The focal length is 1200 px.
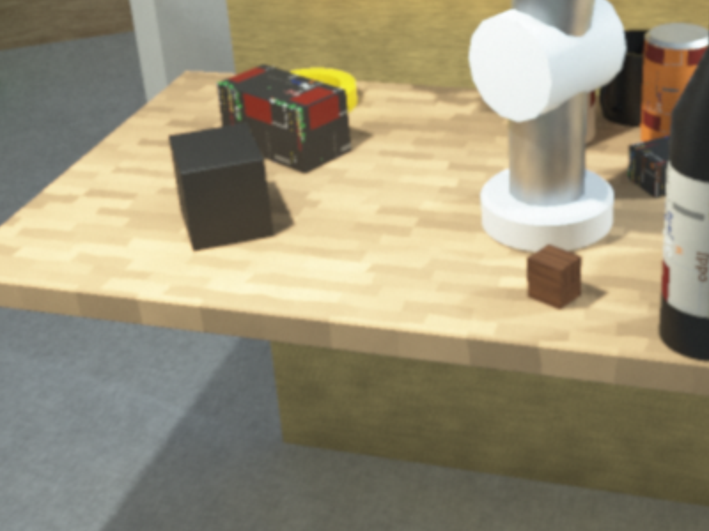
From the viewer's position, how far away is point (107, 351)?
2.29m

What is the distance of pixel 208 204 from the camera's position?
3.564ft

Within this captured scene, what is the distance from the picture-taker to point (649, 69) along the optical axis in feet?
3.85

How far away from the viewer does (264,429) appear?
2.05 meters

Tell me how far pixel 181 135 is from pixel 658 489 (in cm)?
103.3

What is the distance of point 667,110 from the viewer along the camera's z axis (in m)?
1.18

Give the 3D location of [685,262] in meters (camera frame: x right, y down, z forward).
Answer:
(0.242, -0.002, 0.870)

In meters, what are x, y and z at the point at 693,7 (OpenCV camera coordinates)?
(0.411, -0.313, 1.431)

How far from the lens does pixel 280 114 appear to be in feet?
3.99

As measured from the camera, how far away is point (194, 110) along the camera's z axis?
4.591ft

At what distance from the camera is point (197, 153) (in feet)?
3.60
